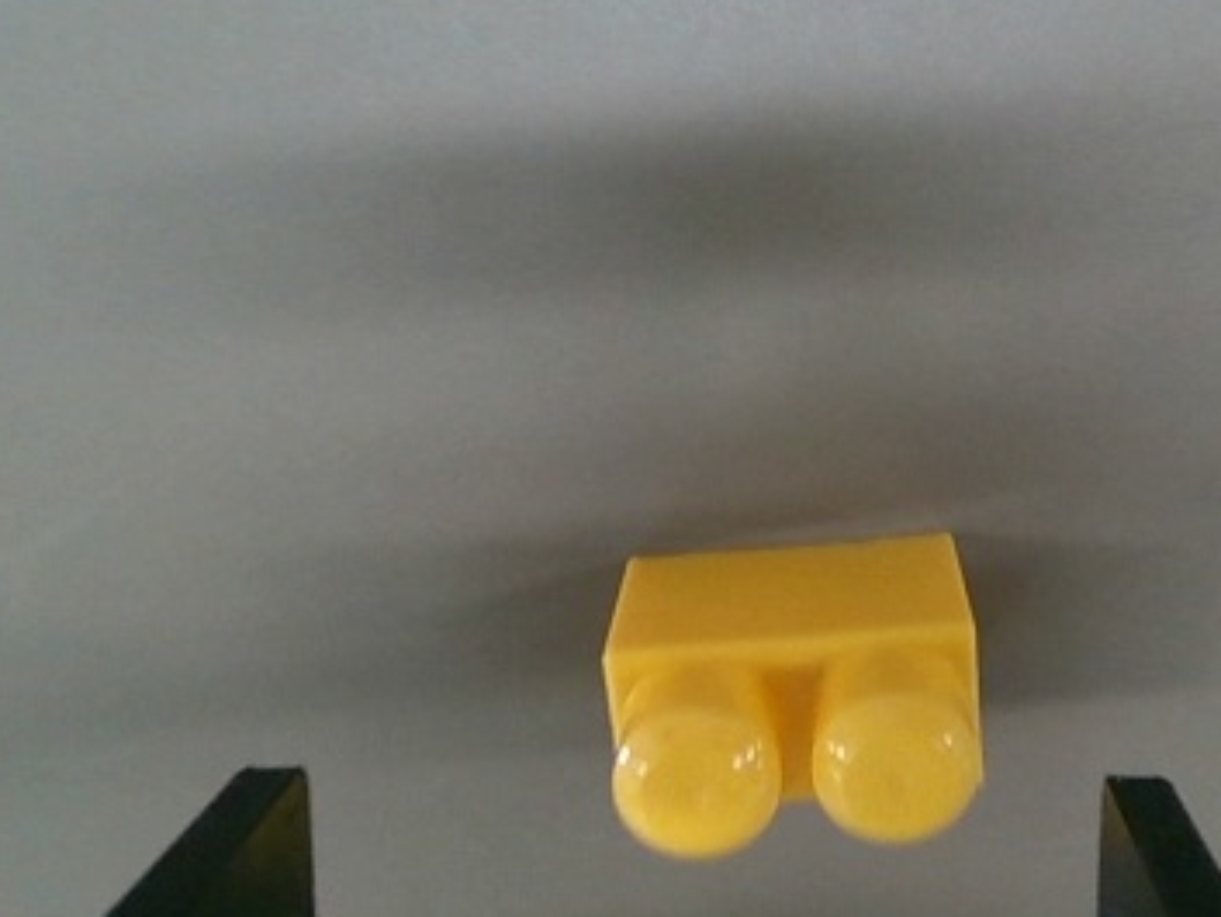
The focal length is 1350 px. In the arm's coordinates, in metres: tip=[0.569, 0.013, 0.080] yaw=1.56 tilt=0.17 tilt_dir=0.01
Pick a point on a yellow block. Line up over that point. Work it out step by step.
Yellow block: at (773, 673)
Where the gripper would land: (738, 502)
Gap right in the picture: about 0.006 m
Gap up in the picture: about -0.015 m
Picture right, in the arm's axes = (cos(yaw), sin(yaw)) = (cos(1.56), sin(1.56)) = (0.011, 1.000)
Picture up, in the arm's axes = (-sin(yaw), cos(yaw)) = (-1.000, 0.011)
Move = gap right * picture right + gap up * picture up = 0.006 * (0.011, 1.000) + (-0.015) * (-1.000, 0.011) = (0.015, 0.006) m
Target = tip + move = (0.569, 0.013) + (0.015, 0.006) = (0.584, 0.019) m
Length of the move = sqrt(0.015^2 + 0.006^2) = 0.016 m
Already lined up (within 0.02 m)? 0.016 < 0.02, so yes
